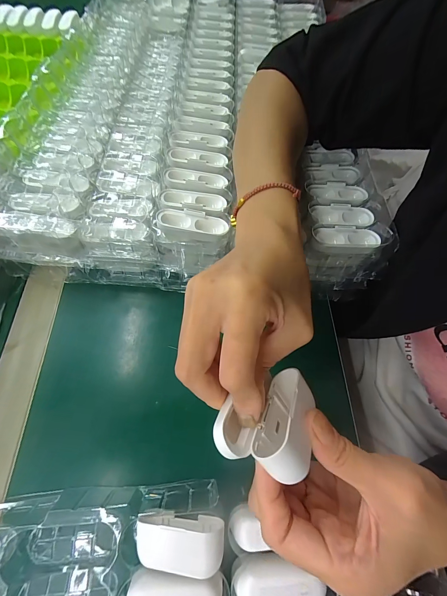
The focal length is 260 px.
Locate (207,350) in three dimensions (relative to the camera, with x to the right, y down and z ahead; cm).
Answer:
(-0.9, 2.9, 14.2)

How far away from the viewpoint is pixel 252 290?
12.4 cm

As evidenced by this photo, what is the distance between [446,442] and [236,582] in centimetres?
22.1

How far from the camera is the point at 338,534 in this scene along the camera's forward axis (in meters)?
0.137

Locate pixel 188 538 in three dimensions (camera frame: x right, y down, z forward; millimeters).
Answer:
(-23, 160, 173)

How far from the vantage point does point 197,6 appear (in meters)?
0.471

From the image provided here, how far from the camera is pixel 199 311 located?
0.136 meters

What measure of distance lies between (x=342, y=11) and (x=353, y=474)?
1.891m

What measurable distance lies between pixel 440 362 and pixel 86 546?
12.67 inches

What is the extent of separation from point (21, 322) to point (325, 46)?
15.04 inches

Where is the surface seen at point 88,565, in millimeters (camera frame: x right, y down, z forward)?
(-99, 196, 190)

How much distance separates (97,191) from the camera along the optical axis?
10.61 inches

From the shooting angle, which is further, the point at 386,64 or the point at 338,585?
the point at 386,64

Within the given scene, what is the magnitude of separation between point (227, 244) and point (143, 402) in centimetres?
50.7

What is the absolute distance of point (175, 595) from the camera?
0.170m

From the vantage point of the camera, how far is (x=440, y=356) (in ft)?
0.738

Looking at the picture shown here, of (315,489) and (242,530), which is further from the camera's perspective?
(242,530)

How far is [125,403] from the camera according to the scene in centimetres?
59.7

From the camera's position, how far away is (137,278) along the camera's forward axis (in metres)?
0.281

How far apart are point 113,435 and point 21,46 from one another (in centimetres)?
77.4

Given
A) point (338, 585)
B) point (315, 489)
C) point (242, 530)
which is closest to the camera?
point (338, 585)

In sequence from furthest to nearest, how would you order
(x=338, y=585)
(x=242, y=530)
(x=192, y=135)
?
(x=192, y=135) > (x=242, y=530) > (x=338, y=585)

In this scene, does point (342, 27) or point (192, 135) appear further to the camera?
point (192, 135)
